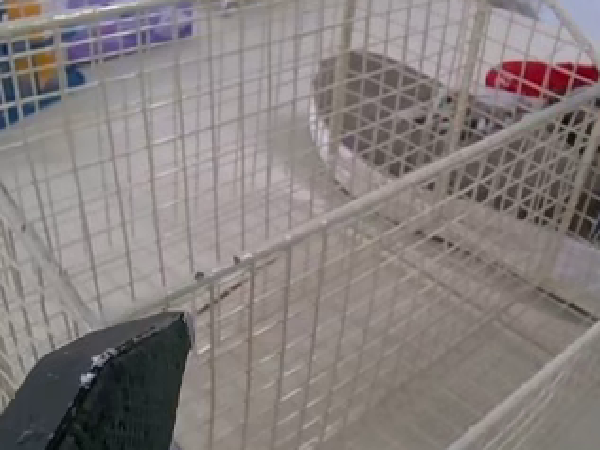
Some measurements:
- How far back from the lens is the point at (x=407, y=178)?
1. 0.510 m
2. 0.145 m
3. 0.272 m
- 3
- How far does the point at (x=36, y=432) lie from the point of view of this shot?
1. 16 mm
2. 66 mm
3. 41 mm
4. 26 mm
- 2
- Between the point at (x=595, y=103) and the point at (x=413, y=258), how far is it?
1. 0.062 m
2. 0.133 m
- 2
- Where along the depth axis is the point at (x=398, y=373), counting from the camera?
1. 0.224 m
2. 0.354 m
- 2
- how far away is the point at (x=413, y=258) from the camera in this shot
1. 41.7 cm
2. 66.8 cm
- 1
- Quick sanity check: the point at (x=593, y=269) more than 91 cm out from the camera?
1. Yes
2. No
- 2
